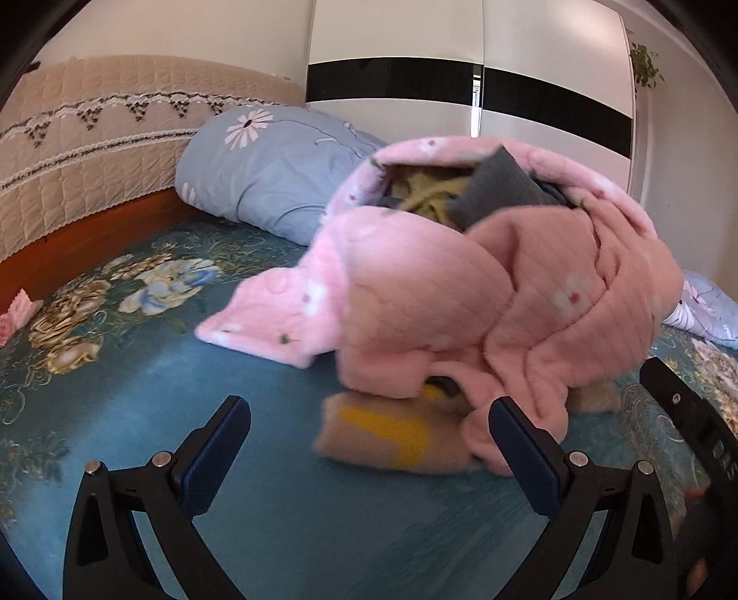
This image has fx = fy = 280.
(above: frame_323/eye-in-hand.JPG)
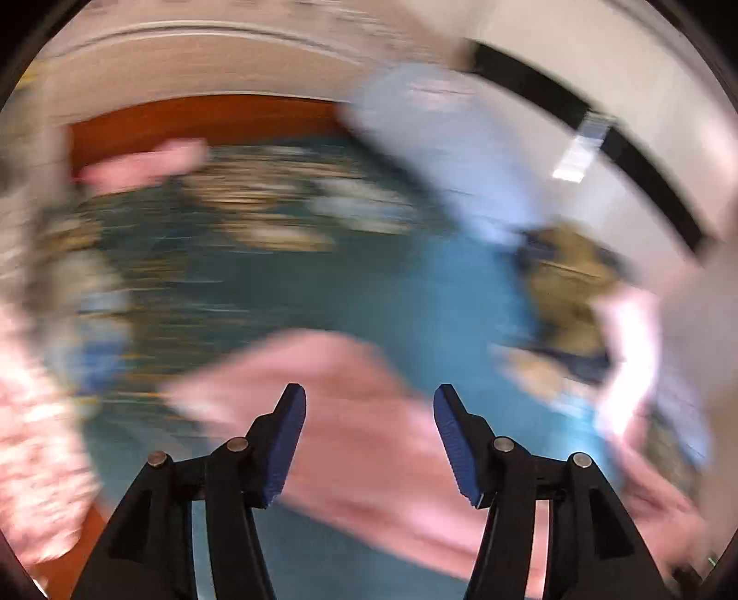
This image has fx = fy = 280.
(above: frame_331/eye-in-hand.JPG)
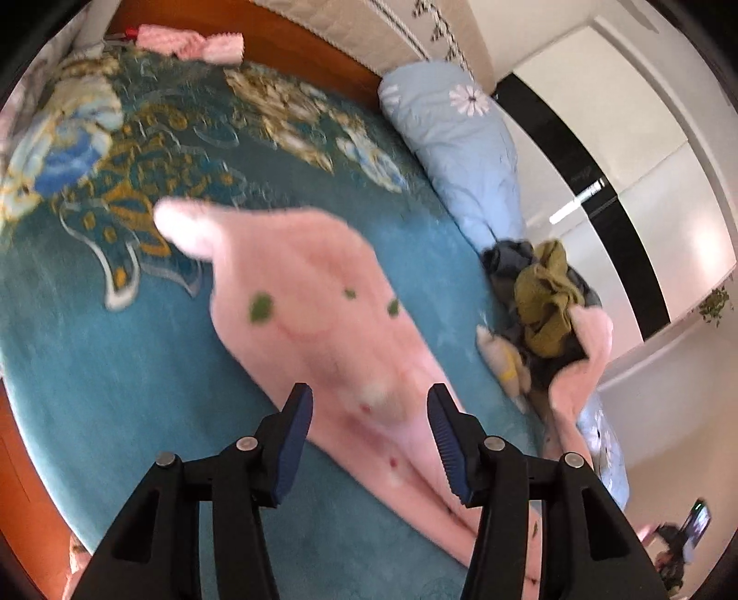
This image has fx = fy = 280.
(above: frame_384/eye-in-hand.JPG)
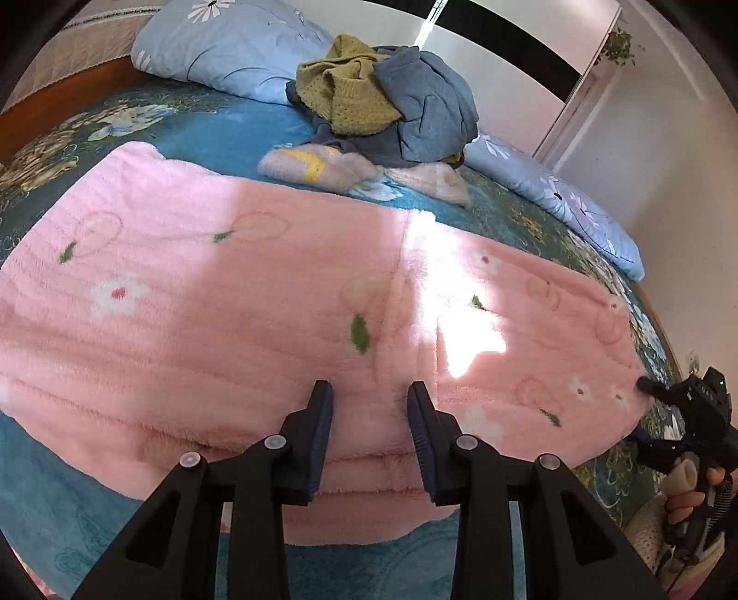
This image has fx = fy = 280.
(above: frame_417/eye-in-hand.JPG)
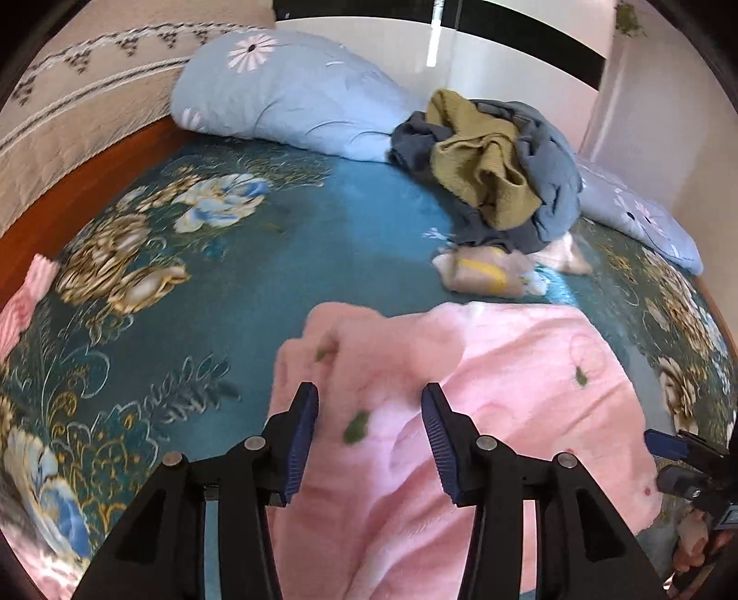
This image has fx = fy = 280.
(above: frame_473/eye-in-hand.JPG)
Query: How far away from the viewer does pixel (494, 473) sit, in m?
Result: approx. 0.061 meters
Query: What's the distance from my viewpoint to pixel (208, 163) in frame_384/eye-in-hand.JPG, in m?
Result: approx. 0.189 meters
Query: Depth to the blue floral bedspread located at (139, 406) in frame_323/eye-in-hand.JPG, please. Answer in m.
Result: approx. 0.172 meters
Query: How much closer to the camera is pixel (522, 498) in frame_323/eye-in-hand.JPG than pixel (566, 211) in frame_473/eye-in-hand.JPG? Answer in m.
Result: 0.188 meters
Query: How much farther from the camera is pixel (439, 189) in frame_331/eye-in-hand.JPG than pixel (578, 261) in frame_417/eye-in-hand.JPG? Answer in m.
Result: 0.175 meters
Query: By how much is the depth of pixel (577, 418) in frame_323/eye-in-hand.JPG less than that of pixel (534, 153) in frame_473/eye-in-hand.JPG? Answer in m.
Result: 0.060 meters
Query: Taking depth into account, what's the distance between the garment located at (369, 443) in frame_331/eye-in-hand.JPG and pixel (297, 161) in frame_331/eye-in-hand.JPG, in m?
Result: approx. 0.597 meters
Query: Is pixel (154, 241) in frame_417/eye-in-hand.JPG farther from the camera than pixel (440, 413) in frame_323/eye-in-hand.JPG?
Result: no
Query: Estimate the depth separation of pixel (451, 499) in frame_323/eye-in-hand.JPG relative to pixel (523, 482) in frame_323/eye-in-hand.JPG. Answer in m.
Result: approx. 0.075 meters
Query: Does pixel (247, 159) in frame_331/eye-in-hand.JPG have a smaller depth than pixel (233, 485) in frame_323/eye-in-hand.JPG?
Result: no
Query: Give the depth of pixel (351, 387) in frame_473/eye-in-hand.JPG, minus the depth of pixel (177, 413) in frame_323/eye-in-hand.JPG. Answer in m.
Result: -0.064 meters
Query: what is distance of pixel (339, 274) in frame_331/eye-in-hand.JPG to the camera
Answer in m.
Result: approx. 0.368 meters
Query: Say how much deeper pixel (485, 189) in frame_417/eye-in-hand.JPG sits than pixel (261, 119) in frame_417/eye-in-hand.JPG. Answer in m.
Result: approx. 0.114 meters
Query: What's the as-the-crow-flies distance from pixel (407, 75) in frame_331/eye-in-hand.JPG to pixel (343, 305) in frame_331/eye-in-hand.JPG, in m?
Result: approx. 0.795 meters
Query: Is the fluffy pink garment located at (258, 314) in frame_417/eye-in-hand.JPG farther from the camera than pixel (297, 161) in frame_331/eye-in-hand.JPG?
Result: no
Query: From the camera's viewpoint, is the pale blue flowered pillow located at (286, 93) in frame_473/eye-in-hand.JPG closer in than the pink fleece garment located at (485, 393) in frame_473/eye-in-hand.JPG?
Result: no
